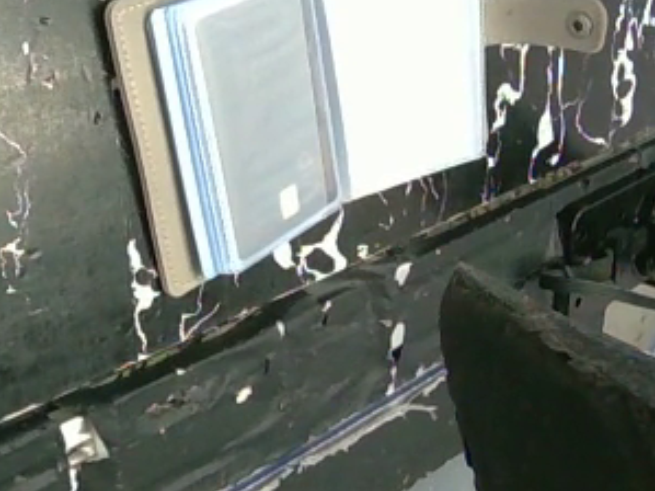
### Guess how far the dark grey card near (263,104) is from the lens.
28.4 cm

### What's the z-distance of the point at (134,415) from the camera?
30.4 cm

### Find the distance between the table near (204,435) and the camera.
33.2 cm

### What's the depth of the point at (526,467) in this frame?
11.7 cm

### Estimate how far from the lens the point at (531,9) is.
34.7 cm

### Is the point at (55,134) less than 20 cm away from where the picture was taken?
No

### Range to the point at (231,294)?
31.8 cm

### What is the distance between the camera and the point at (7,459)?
27.1 cm

